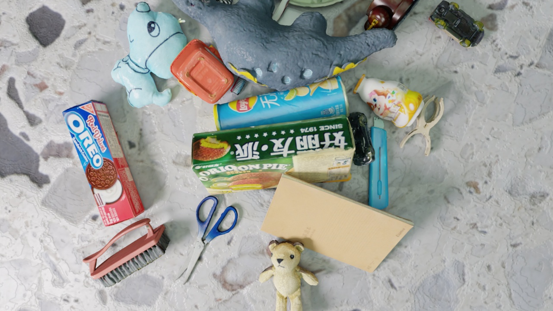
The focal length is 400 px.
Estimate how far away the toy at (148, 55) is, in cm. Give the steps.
Edges: (164, 12), (134, 107)
Physical span parallel to the image plane ≈ 16.6 cm
Span in the image = √((164 - 134)² + (107 - 12)²) = 100 px
Depth = focal length · physical span / span in the image = 400 · 16.6 / 100 = 66.4 cm
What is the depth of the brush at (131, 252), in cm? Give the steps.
Edges: (90, 274), (165, 228)
Physical span parallel to the image plane ≈ 15.0 cm
Span in the image = √((165 - 90)² + (274 - 228)²) = 88 px
Depth = focal length · physical span / span in the image = 400 · 15.0 / 88 = 68.2 cm
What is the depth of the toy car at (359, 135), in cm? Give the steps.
Edges: (358, 112), (364, 165)
Physical span parallel to the image plane ≈ 9.0 cm
Span in the image = √((364 - 358)² + (165 - 112)²) = 53 px
Depth = focal length · physical span / span in the image = 400 · 9.0 / 53 = 67.9 cm
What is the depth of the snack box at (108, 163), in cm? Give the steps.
Edges: (82, 103), (125, 220)
Physical span parallel to the image plane ≈ 21.2 cm
Span in the image = √((125 - 82)² + (220 - 103)²) = 125 px
Depth = focal length · physical span / span in the image = 400 · 21.2 / 125 = 67.8 cm
